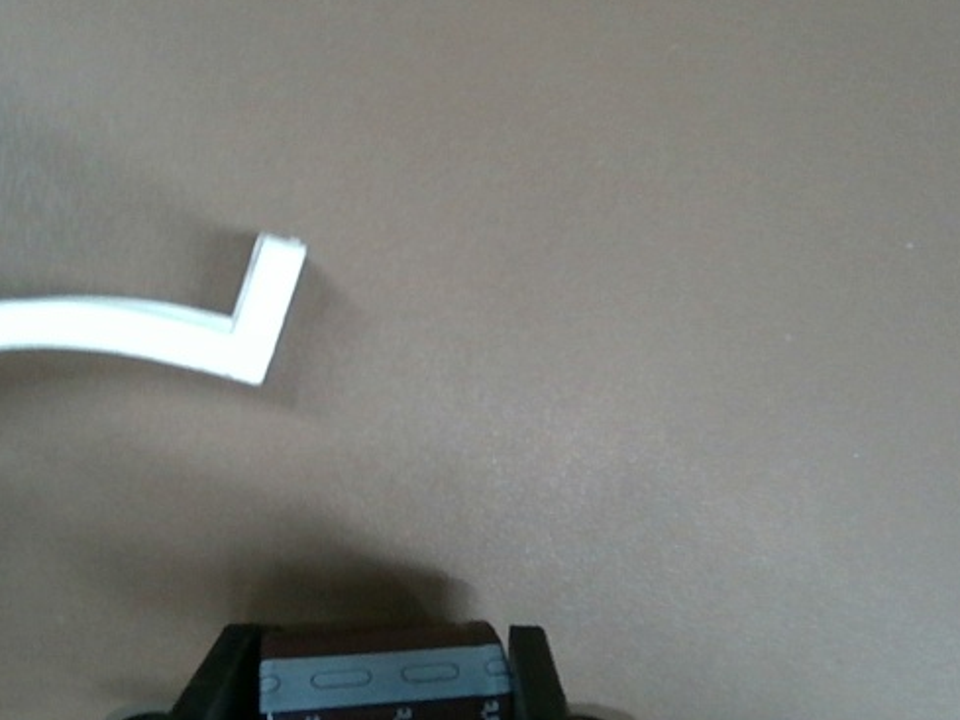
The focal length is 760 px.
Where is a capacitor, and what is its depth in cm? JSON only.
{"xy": [366, 709], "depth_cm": 12.9}
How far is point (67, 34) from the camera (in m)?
0.137
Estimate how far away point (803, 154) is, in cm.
18.1
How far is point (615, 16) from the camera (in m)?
0.165
